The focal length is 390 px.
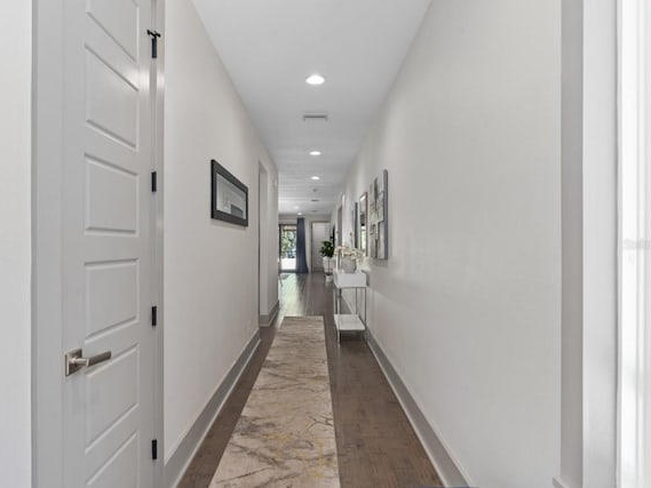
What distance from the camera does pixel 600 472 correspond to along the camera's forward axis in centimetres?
98

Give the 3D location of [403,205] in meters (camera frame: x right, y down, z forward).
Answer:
(0.62, -0.31, 3.15)

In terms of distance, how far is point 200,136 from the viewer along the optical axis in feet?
8.18

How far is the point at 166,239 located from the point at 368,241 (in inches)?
128

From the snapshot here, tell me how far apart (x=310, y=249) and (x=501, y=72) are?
15.7 m

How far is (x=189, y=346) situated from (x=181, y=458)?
579 mm

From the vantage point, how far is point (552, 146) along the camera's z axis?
114 centimetres

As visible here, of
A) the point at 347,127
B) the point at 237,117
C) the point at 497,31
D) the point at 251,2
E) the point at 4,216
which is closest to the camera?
the point at 4,216

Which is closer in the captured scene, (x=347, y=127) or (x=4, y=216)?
(x=4, y=216)

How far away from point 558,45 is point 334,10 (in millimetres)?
1648

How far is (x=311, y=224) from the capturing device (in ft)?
56.4

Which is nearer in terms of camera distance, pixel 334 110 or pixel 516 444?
pixel 516 444

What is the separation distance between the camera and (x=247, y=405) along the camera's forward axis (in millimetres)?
2957

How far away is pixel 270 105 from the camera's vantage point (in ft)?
13.2

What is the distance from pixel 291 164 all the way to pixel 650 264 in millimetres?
6175

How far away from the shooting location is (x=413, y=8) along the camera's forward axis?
7.76ft

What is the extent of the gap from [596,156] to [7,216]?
4.84 feet

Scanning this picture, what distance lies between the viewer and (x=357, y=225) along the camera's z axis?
608cm

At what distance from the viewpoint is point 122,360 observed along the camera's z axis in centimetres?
148

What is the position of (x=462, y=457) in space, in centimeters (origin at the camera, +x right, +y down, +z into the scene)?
(64, 100, 185)

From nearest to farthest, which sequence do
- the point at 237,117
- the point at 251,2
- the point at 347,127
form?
1. the point at 251,2
2. the point at 237,117
3. the point at 347,127

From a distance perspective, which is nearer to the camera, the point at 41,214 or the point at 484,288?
the point at 41,214

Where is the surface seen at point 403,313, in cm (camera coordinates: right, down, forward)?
(61, 55, 311)
